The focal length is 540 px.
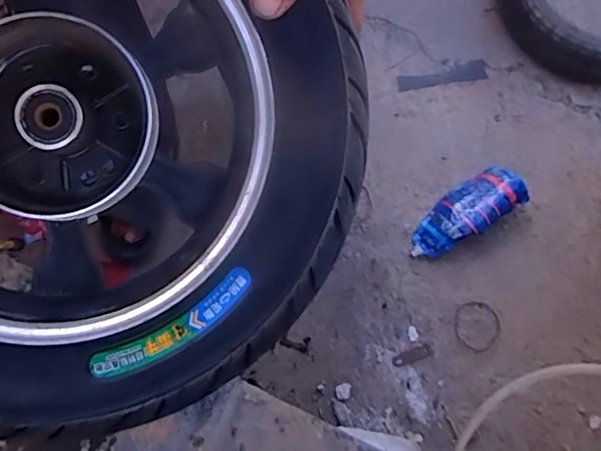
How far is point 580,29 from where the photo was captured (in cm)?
105.2

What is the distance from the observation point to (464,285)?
0.959 meters

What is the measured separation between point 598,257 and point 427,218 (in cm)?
29.8

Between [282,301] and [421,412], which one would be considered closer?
[282,301]

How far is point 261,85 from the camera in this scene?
33.1 cm

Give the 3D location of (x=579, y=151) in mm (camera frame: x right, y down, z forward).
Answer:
(522, -141, 1077)

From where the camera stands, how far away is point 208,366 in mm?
327

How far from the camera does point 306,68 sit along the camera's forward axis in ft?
1.084

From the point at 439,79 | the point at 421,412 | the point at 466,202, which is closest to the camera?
the point at 421,412

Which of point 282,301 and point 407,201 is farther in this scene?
point 407,201

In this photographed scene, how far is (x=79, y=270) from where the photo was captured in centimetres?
35.8

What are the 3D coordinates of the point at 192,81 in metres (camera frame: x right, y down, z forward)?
(-0.073, -0.097, 0.356)

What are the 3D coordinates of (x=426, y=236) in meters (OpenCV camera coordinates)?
(0.215, 0.017, 0.969)

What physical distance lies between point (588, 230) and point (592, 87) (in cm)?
29.3

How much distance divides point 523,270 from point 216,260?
0.780 metres

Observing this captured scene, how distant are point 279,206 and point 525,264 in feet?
2.510

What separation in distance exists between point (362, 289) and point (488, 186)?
0.284 metres

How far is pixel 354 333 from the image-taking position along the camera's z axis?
0.919 metres

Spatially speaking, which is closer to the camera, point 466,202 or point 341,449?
point 341,449

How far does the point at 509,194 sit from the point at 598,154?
24.8 cm

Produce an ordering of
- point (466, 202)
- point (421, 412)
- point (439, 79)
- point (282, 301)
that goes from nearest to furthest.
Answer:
point (282, 301) → point (421, 412) → point (466, 202) → point (439, 79)

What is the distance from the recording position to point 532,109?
3.614 ft

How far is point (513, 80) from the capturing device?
3.651 feet
